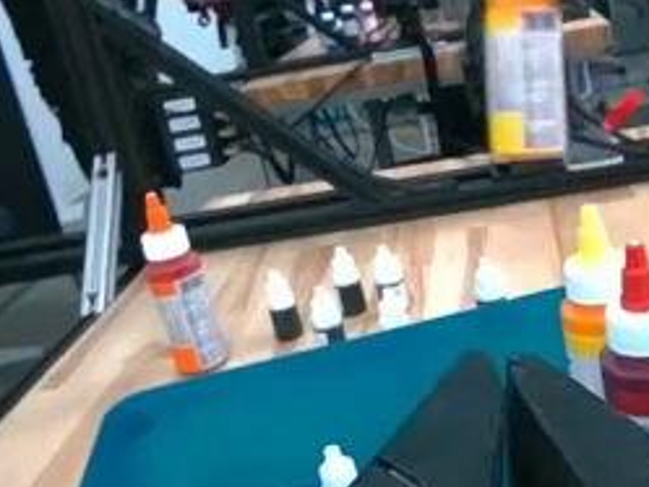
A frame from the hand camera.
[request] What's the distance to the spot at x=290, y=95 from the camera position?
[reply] 1792 mm
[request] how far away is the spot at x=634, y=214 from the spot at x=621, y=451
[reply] 623 mm
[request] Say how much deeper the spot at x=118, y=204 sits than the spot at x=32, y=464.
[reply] 276 mm
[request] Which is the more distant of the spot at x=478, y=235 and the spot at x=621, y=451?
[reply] the spot at x=478, y=235
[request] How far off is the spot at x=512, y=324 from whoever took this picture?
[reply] 403 mm
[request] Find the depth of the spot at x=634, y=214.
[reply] 654 mm
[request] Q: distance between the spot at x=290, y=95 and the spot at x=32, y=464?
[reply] 1359 mm
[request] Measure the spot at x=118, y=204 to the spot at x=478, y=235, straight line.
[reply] 322 mm
